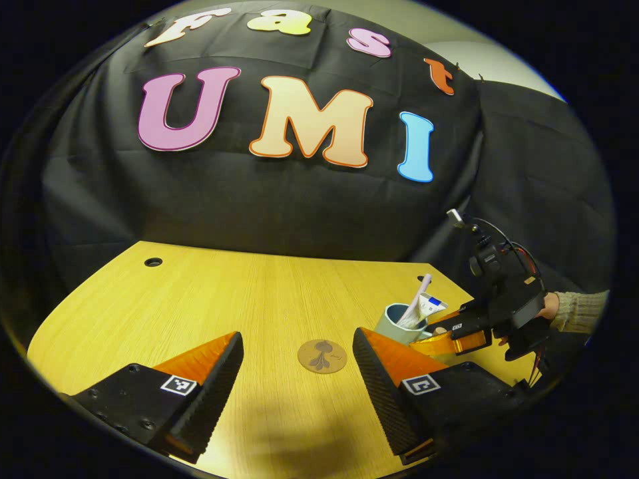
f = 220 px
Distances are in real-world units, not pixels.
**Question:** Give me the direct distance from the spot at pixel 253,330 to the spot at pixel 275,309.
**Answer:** approx. 8.1 cm

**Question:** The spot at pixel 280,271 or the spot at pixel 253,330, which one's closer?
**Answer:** the spot at pixel 253,330

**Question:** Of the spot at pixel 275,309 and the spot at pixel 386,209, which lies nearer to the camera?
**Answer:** the spot at pixel 275,309

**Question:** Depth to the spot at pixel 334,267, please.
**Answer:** approx. 63.8 cm

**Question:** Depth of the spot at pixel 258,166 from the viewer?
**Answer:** approx. 53.5 cm

